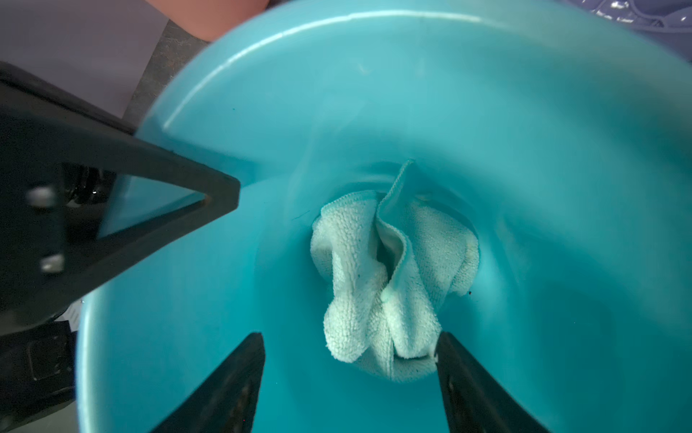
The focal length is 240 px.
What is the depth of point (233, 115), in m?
0.098
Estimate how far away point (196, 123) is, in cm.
9.4
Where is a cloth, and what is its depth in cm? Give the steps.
Position in the image: (429, 266)
Edge pixels: (312, 233), (450, 292)
Apparent size = sqrt((450 - 312)^2 + (292 - 233)^2) = 150 px
Real size: about 11.2 cm
Distance = focal length * real size / apparent size = 240 * 11.2 / 150 = 17.9 cm
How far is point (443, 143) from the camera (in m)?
0.112
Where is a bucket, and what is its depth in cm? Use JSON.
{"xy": [477, 116], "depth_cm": 8.6}
